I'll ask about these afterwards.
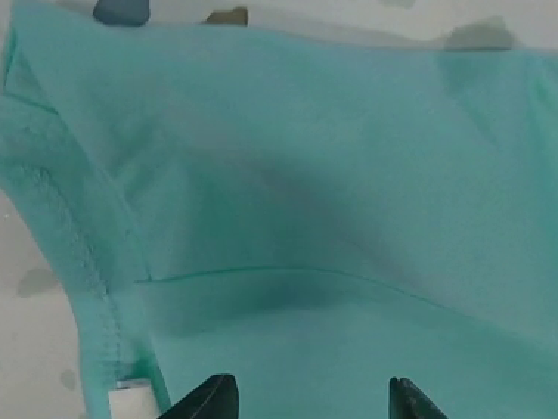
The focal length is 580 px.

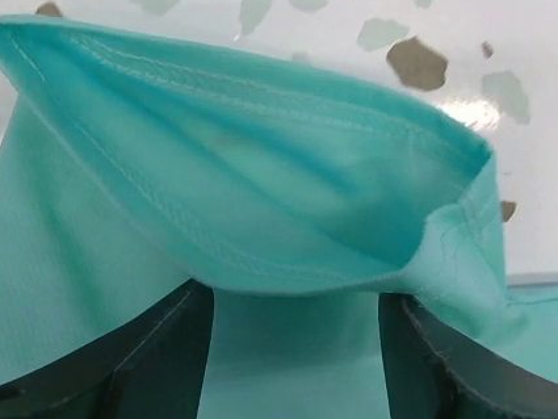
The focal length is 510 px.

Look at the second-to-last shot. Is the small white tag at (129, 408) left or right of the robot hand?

Left

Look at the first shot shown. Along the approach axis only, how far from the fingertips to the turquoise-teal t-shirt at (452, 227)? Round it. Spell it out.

Five centimetres

